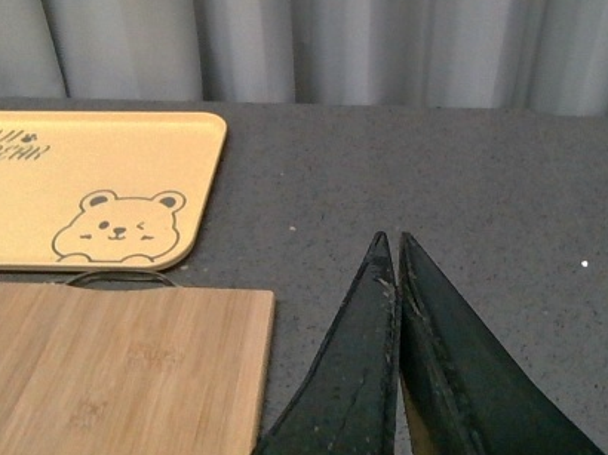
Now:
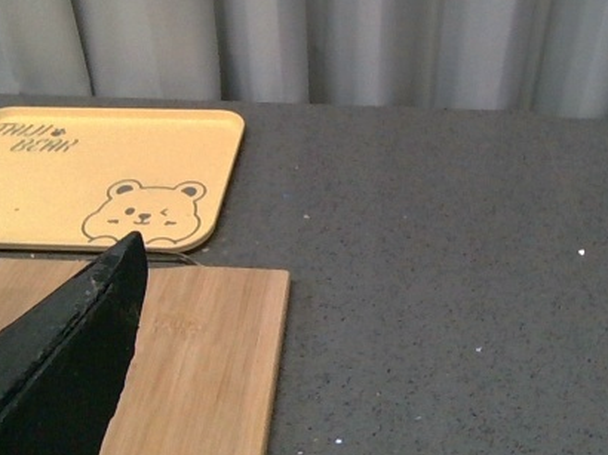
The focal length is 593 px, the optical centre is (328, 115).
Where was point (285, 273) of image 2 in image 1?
[269, 293]
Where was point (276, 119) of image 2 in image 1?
[261, 121]
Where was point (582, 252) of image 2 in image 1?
[584, 264]
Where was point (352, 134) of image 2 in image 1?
[340, 136]
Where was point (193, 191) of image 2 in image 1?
[172, 202]
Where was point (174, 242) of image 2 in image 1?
[151, 259]
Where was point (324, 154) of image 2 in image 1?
[311, 159]
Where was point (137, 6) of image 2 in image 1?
[111, 3]
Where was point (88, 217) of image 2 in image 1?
[58, 232]
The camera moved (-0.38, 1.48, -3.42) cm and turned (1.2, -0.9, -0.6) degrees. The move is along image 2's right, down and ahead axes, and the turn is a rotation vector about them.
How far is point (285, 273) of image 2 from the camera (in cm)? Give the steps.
Same point in image 1: (269, 293)
Lens distortion: small
Corrected for the turn = (269, 293) rotated by (-1.2, 0.9, 0.6) degrees = (276, 306)
Parallax in y = 306 − 273 = 33 px
Pixels from centre = 306 − 115 = 191 px
Depth = (focal length × move down − pixels from centre × move ahead) / parallax = (593 × 1.48 − 191 × (-3.42)) / 33 = (877.64 − (-653.22)) / 33 = 1530.86 / 33 = 46.4 cm
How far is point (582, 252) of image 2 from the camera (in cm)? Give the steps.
Same point in image 1: (584, 264)
Lens distortion: small
Corrected for the turn = (584, 264) rotated by (-1.2, 0.9, 0.6) degrees = (595, 281)
Parallax in y = 281 − 252 = 29 px
Pixels from centre = 281 − 115 = 166 px
Depth = (focal length × move down − pixels from centre × move ahead) / parallax = (593 × 1.48 − 166 × (-3.42)) / 29 = (877.64 − (-567.72)) / 29 = 1445.36 / 29 = 49.8 cm
